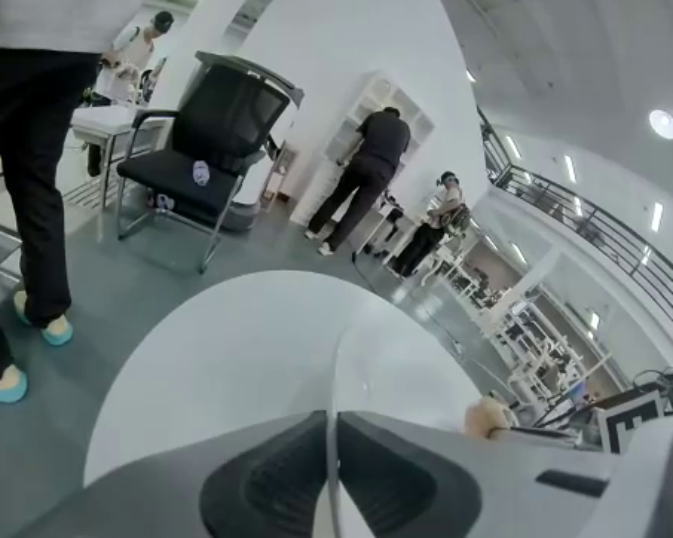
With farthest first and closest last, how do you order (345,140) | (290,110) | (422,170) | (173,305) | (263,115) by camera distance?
(422,170) → (345,140) → (290,110) → (263,115) → (173,305)

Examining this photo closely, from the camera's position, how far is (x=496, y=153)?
4.700m

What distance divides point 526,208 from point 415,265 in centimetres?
354.8

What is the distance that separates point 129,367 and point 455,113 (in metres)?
3.630

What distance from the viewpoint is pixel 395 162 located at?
78.48 inches

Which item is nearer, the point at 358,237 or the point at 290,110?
the point at 290,110

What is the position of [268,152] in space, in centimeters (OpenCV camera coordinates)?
(-42.2, -74.5, 133.5)

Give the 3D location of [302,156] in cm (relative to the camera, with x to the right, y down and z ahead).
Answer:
(-38.6, -130.9, 250.7)

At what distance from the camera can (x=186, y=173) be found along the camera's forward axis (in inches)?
35.36

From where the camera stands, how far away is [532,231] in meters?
4.025

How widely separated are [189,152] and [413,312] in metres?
2.497

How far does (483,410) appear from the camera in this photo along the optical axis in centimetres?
20.8

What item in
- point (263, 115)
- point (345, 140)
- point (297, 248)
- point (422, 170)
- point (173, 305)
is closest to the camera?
point (173, 305)

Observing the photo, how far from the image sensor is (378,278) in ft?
8.632

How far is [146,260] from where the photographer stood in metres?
0.919

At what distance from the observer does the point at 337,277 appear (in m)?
2.028

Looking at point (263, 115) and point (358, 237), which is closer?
point (263, 115)

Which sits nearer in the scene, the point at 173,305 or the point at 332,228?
the point at 173,305

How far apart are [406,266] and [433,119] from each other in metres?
1.995

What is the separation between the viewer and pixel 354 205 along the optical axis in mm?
2074

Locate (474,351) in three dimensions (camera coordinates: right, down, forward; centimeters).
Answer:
(207.8, 117.3, 288.7)

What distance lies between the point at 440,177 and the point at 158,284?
135.22 inches

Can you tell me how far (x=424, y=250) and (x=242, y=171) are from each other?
2763mm
